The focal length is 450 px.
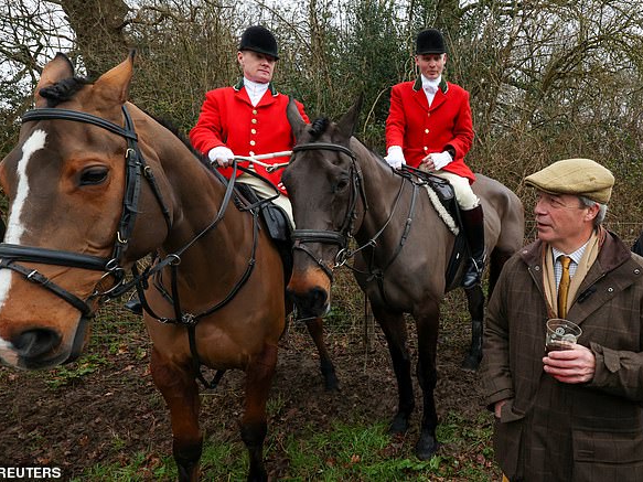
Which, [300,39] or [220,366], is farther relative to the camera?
[300,39]

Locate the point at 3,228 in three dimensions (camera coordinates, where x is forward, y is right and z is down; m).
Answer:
(3.89, -2.71, -0.10)

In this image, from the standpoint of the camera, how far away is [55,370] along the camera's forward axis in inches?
187

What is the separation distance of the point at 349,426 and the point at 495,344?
6.72ft

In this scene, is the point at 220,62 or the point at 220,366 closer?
the point at 220,366

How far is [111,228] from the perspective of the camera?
1.52 meters

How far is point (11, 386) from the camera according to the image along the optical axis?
4495 mm

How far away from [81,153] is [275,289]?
4.48 ft

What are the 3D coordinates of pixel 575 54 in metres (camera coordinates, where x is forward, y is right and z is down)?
(8.58, 4.86, -3.57)

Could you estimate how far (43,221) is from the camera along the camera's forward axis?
1.40 m

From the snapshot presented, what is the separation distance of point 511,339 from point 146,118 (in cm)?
181

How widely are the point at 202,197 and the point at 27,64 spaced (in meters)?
6.66

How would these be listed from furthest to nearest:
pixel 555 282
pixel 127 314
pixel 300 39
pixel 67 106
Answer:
pixel 300 39, pixel 127 314, pixel 555 282, pixel 67 106

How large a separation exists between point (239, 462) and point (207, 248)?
1.88 m

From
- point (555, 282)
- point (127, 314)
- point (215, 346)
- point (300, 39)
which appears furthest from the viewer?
point (300, 39)

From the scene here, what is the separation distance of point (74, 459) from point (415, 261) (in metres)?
2.94

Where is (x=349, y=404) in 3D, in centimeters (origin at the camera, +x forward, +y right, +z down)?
(403, 25, 146)

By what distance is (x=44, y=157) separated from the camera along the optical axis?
4.67 ft

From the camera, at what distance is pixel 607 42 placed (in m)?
8.60

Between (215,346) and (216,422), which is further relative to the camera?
(216,422)

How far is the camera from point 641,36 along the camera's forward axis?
8.59 metres

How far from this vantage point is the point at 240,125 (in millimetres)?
3223

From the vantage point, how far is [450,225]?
11.7ft
